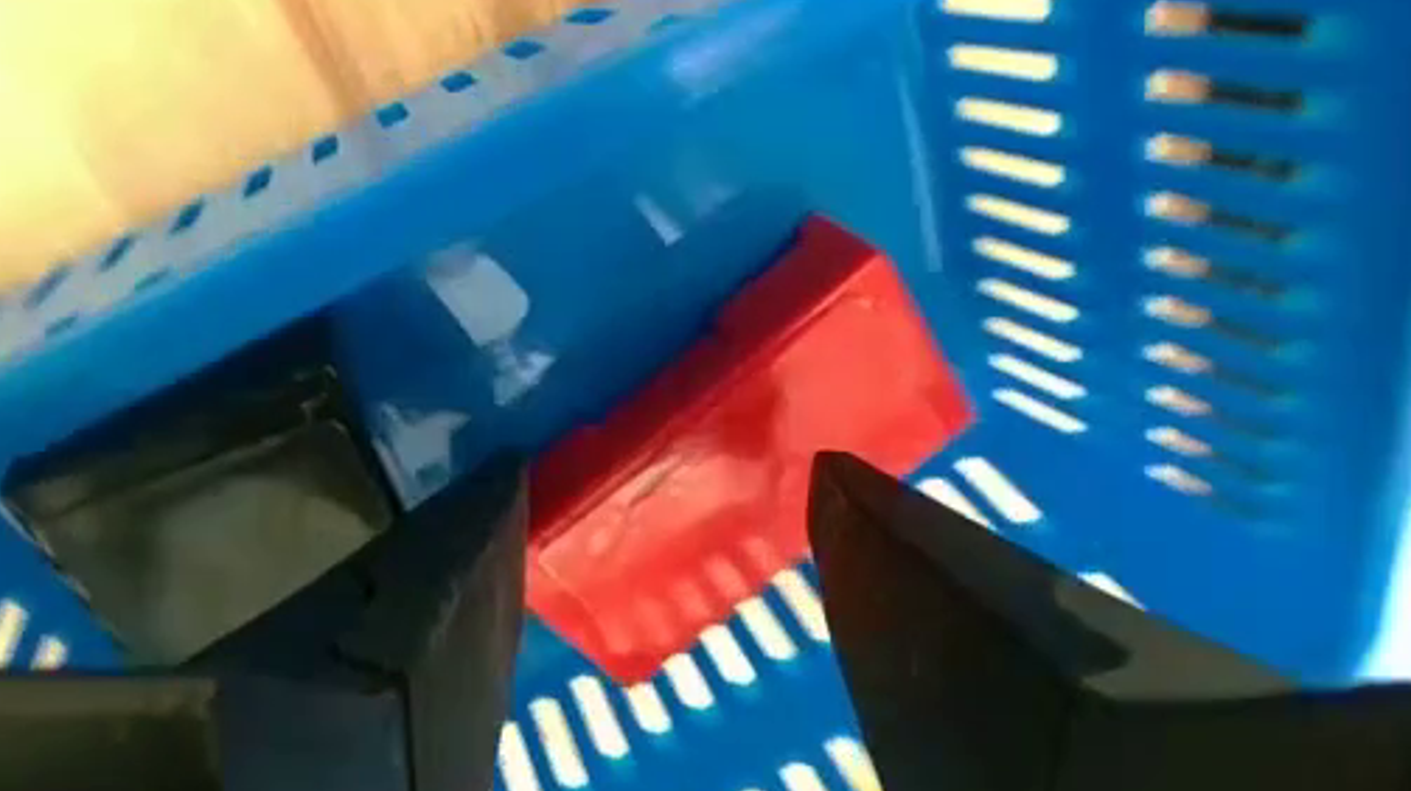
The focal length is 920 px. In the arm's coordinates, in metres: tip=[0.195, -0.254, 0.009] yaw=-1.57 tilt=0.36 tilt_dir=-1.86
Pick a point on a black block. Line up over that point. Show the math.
Black block: at (206, 497)
Spot straight below the gripper: (654, 463)
Gap right in the picture ≈ -0.051 m
Gap up in the picture ≈ 0.010 m, after correcting for the viewing angle (in raw pixels, the point is below the landing spot)
Picture right, in the arm's axes = (cos(yaw), sin(yaw)) = (cos(-1.57), sin(-1.57)) = (0.001, -1.000)
Picture up, in the arm's axes = (-sin(yaw), cos(yaw)) = (1.000, 0.001)
Move = gap right * picture right + gap up * picture up = -0.051 * (0.001, -1.000) + 0.010 * (1.000, 0.001) = (0.010, 0.051) m
Target = tip + move = (0.195, -0.254) + (0.010, 0.051) = (0.205, -0.203) m
Distance to move = sqrt(0.010^2 + 0.051^2) = 0.052 m
Lined up already (within 0.02 m)? 0.052 >= 0.02, so no
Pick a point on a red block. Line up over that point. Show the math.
Red block: at (739, 475)
Spot straight below the gripper: (654, 463)
Gap right in the picture ≈ 0.012 m
Gap up in the picture ≈ -0.005 m
Picture right, in the arm's axes = (cos(yaw), sin(yaw)) = (cos(-1.57), sin(-1.57)) = (0.001, -1.000)
Picture up, in the arm's axes = (-sin(yaw), cos(yaw)) = (1.000, 0.001)
Move = gap right * picture right + gap up * picture up = 0.012 * (0.001, -1.000) + (-0.005) * (1.000, 0.001) = (-0.005, -0.012) m
Target = tip + move = (0.195, -0.254) + (-0.005, -0.012) = (0.190, -0.266) m
Distance to move = sqrt((-0.005)^2 + (-0.012)^2) = 0.013 m
Lined up already (within 0.02 m)? 0.013 < 0.02, so yes
